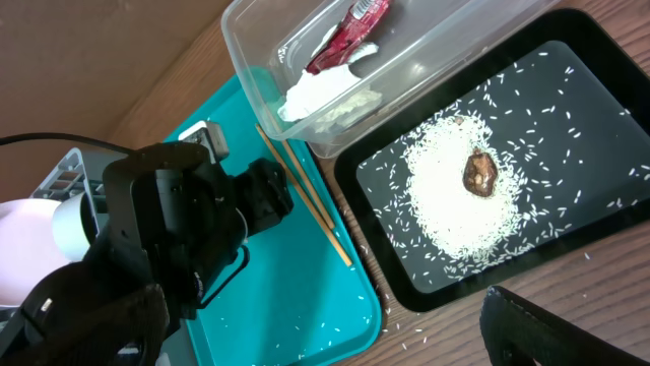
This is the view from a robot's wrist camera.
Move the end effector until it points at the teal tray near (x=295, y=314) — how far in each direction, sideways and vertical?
3.7 centimetres left; 26.0 centimetres down
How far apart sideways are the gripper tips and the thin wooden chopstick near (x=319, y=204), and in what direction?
0.6 centimetres left
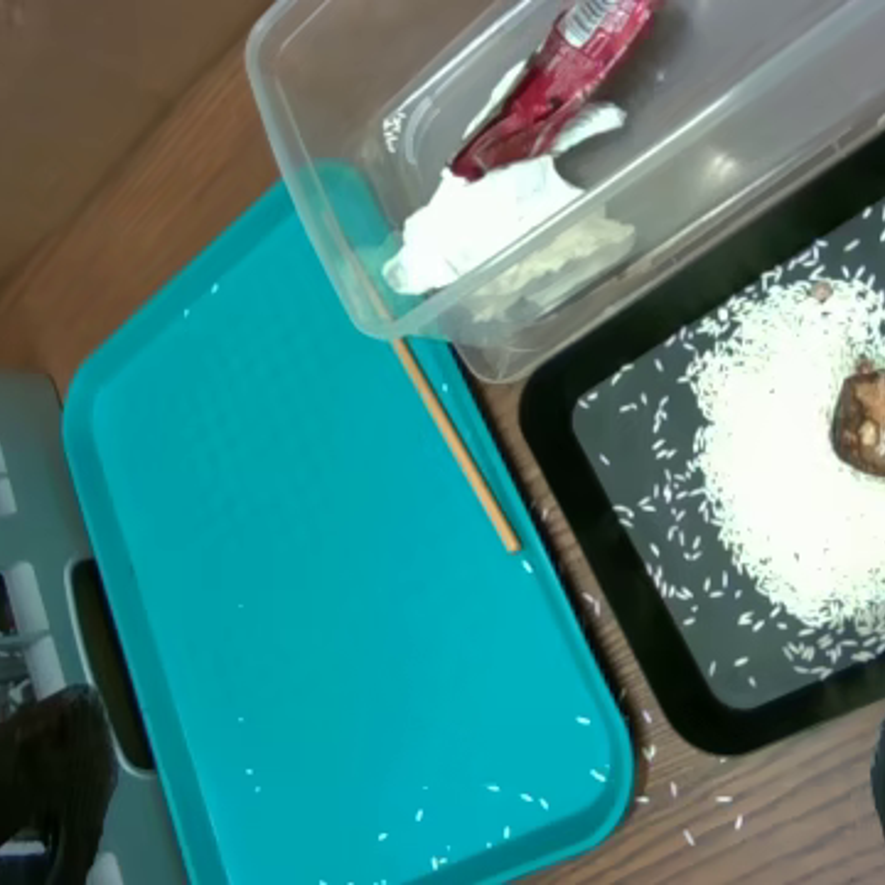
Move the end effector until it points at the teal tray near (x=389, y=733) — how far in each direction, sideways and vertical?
5.6 centimetres left; 25.6 centimetres down
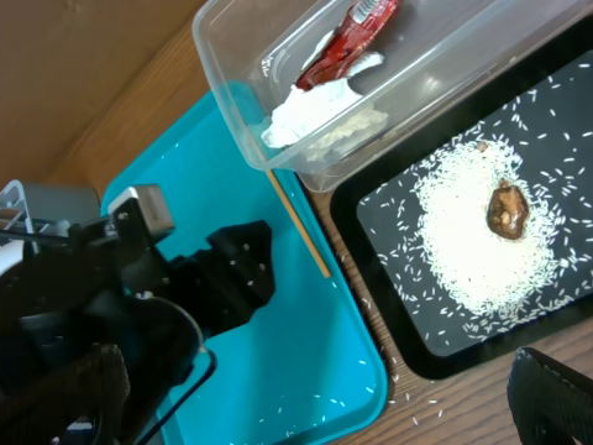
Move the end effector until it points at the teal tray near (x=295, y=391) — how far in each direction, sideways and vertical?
2.2 centimetres left; 26.1 centimetres down
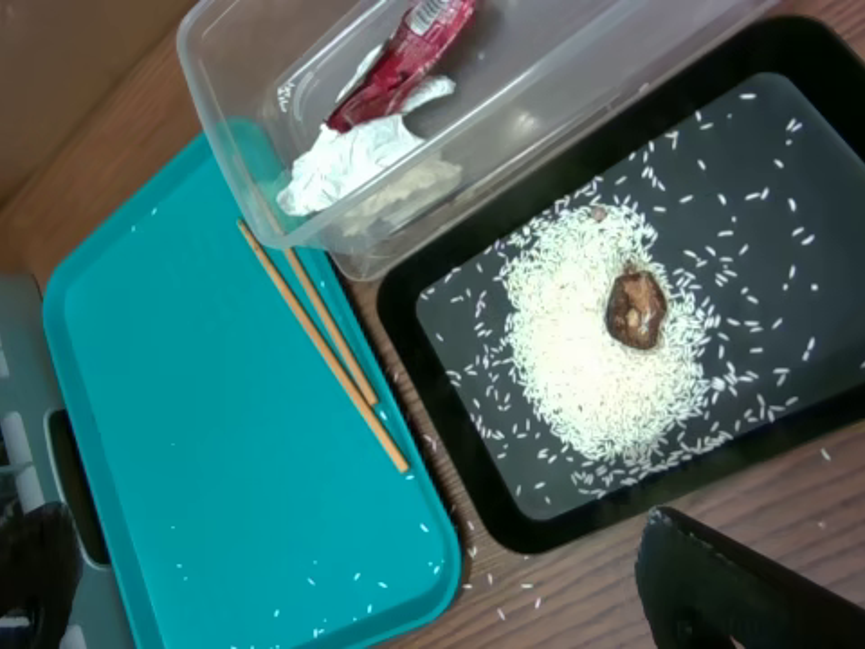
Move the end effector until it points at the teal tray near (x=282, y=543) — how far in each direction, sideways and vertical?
5.6 centimetres left; 25.9 centimetres down
